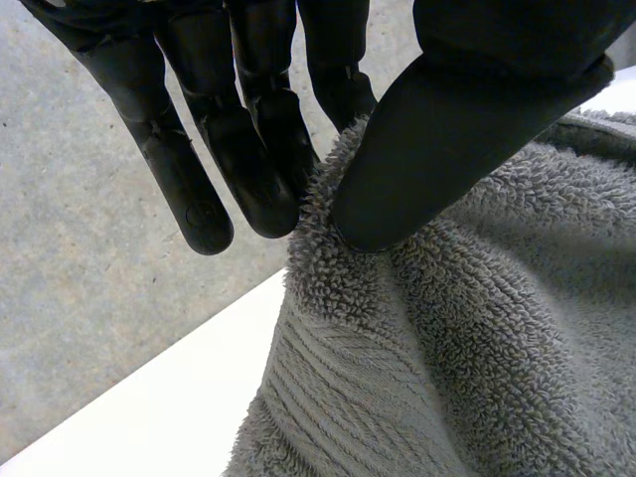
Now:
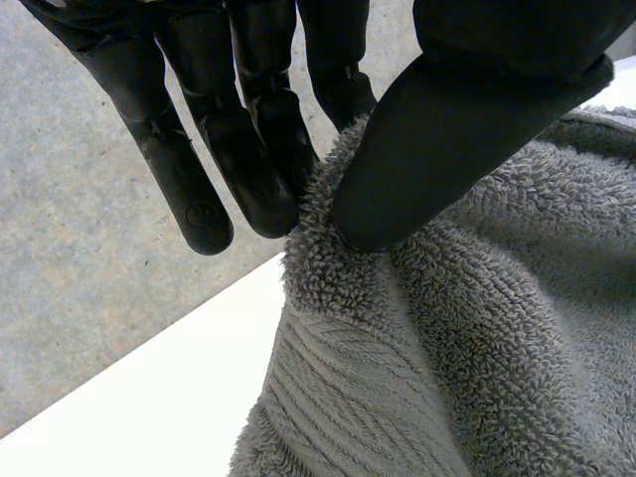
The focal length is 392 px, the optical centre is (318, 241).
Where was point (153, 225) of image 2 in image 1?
[160, 242]
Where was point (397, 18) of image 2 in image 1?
[395, 36]
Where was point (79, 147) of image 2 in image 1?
[88, 169]
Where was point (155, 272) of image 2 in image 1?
[163, 289]
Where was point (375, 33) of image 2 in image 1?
[374, 50]
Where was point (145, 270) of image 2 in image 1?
[153, 287]
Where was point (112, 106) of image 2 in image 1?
[120, 129]
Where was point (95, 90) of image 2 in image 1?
[104, 114]
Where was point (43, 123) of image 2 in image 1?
[54, 147]
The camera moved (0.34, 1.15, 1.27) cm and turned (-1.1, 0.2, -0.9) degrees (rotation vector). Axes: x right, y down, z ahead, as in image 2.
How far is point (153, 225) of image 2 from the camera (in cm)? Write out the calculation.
In image 1: (160, 242)
Lens distortion: small
Corrected for the turn = (160, 242) rotated by (1.1, -0.2, 0.9) degrees = (158, 232)
Parallax in y = 232 - 225 = 7 px, too small to triangulate
Estimated depth ≈ 57.3 cm
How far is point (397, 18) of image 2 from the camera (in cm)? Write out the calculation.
In image 1: (395, 36)
Lens distortion: small
Corrected for the turn = (395, 36) rotated by (1.1, -0.2, 0.9) degrees = (398, 28)
Parallax in y = 28 - 18 = 10 px
Pixels from centre = 28 - 241 = -213 px
Depth = (focal length × move down - pixels from centre × move ahead) / parallax = (392 × 1.15 - (-213) × 1.27) / 10 = (450.8 - (-270.51)) / 10 = 721.31 / 10 = 72.1 cm
